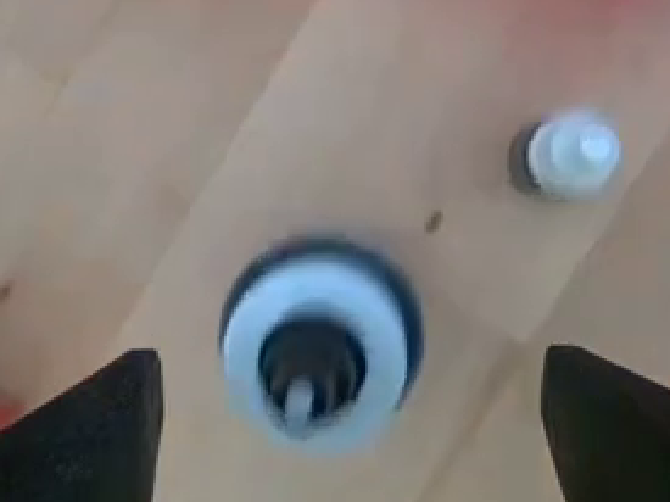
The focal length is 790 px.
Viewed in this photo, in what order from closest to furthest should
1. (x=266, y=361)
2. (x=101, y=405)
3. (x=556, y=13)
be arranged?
(x=101, y=405)
(x=266, y=361)
(x=556, y=13)

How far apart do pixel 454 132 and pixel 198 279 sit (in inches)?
3.03

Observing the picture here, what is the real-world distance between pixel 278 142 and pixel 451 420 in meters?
0.09

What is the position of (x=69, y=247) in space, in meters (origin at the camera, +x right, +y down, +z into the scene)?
(-0.072, -0.001, 0.209)

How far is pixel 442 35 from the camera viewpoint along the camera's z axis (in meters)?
0.20

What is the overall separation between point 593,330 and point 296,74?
0.331 feet

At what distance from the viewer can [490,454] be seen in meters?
0.21

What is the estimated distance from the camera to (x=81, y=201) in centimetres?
20.9

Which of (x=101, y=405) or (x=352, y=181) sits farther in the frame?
(x=352, y=181)

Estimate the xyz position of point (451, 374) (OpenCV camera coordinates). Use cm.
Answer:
(3.0, 3.2, 20.8)

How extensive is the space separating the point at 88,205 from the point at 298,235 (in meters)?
0.06

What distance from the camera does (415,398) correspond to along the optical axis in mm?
209

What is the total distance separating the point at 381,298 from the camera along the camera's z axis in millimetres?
118

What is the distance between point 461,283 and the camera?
0.21 metres

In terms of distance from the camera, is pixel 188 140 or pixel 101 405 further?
pixel 188 140

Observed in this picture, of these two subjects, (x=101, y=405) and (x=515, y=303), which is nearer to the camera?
(x=101, y=405)

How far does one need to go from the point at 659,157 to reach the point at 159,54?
0.13m

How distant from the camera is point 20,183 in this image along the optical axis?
209 mm

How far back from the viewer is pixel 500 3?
0.20 m

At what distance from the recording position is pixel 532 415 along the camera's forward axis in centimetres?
20.9

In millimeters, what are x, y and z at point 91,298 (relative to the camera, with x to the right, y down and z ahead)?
(-66, 13, 210)

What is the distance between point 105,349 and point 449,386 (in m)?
0.09

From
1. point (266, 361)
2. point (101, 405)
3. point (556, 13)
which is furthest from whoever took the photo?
point (556, 13)
